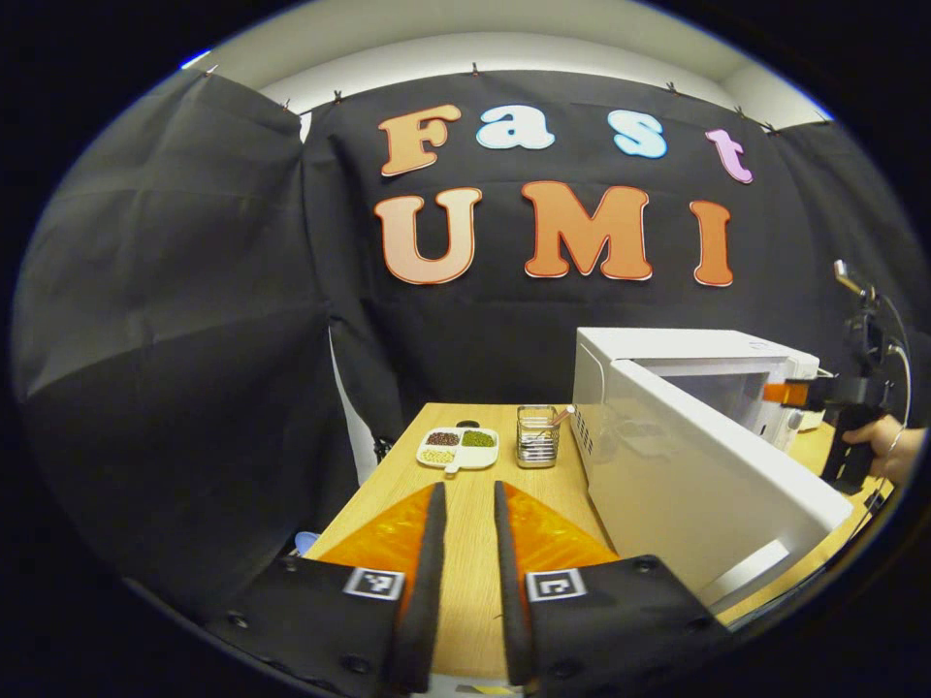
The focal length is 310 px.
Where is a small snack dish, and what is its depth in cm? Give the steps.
Position in the image: (458, 447)
Edge pixels: (417, 451), (497, 449)
Size in pixels = √((497 − 417)² + (451 − 449)²) = 80 px
Actual size ≈ 15.9 cm
Depth = focal length × actual size / size in pixels = 310 × 15.9 / 80 = 61.6 cm
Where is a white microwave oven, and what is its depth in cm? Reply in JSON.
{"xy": [708, 502], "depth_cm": 14.9}
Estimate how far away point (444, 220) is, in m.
0.794
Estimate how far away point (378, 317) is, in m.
0.969
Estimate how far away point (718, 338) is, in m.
0.467
